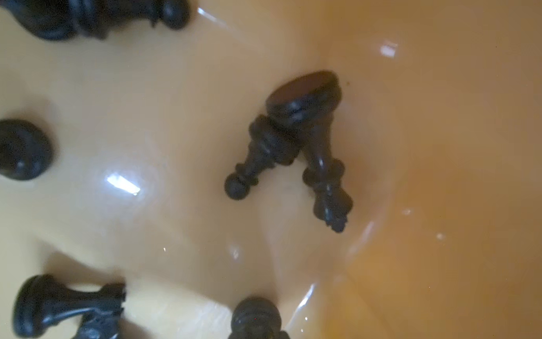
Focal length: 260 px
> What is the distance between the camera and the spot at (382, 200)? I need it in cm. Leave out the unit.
9.8
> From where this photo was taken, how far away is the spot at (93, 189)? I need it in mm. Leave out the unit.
80
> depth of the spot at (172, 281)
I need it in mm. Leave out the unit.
95
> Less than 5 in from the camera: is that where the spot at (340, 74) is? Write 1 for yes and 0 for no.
1
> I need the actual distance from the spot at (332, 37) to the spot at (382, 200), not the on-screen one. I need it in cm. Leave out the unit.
5.5
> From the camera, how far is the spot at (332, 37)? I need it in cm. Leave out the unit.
7.8
